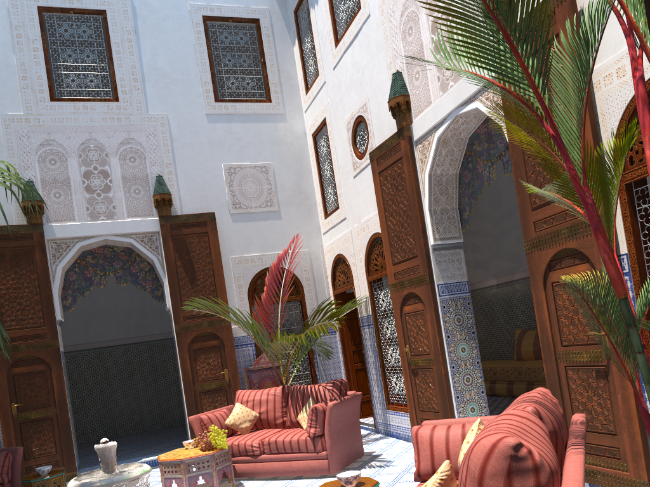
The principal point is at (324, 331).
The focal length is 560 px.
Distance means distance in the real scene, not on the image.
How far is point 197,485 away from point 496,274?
15.2ft

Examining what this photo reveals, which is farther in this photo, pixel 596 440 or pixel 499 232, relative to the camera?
pixel 499 232

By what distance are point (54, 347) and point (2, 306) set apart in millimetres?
580

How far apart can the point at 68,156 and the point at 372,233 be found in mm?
3138

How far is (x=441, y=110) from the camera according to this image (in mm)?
3815

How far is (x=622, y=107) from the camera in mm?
2520

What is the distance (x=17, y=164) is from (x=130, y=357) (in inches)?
137

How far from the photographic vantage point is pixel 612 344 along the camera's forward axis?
1785 mm

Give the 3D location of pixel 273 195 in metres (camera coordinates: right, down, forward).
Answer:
(-0.58, -1.52, 6.21)

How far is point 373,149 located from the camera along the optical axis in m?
4.87

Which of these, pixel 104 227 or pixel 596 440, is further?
pixel 104 227

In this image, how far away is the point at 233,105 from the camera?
6.13m

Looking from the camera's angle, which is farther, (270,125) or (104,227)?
(270,125)

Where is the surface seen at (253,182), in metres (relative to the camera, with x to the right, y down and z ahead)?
(-0.79, -1.64, 6.14)

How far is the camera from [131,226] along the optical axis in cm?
568

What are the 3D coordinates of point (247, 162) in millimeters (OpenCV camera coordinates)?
(-859, -1865, 6143)

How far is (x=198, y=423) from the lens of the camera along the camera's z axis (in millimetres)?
4651

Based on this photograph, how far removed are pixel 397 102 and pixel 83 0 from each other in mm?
3753

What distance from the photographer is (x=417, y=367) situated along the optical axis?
4484 mm

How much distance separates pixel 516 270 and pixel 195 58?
4.42 meters

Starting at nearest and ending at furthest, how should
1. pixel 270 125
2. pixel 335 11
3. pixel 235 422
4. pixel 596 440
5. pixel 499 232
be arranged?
pixel 596 440 < pixel 235 422 < pixel 335 11 < pixel 270 125 < pixel 499 232

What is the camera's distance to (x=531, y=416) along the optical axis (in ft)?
5.64

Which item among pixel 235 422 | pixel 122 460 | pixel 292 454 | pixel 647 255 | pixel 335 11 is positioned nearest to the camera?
pixel 647 255
